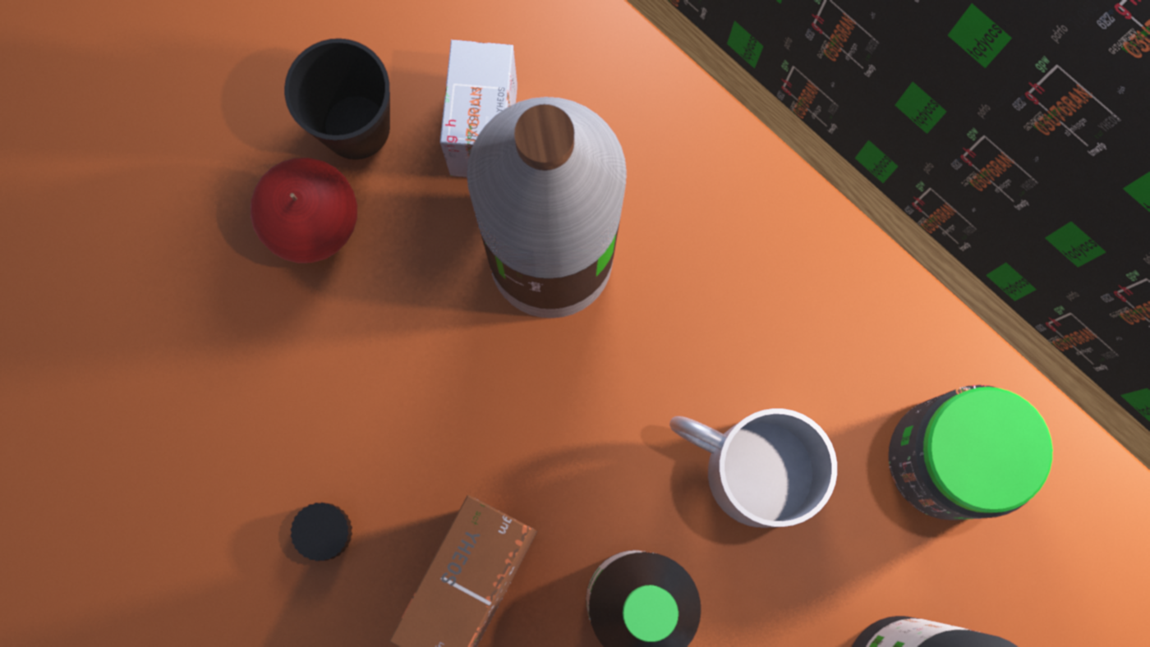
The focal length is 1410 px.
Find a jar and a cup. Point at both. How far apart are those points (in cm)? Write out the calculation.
Jar: at (971, 453), depth: about 88.5 cm
Cup: at (341, 97), depth: about 101.6 cm
Gap across the image: about 48.4 cm
Depth gap = 101.6 - 88.5 = 13.1 cm
Total distance = sqrt(gap across the image^2 + depth gap^2) = sqrt(48.4^2 + 13.1^2) = 50.1 cm
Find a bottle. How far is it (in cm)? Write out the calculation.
Position in the image: (548, 203)
Opposite edges: (479, 226), (624, 186)
Apparent size = sqrt((624 - 479)^2 + (226 - 186)^2) = 150 px
True size: about 8.2 cm
Depth = focal length * true size / apparent size = 1410 * 8.2 / 150 = 77.1 cm
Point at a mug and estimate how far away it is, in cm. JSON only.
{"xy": [766, 466], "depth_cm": 98.2}
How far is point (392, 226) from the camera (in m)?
1.010
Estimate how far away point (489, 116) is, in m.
0.934
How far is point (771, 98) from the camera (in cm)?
196.2
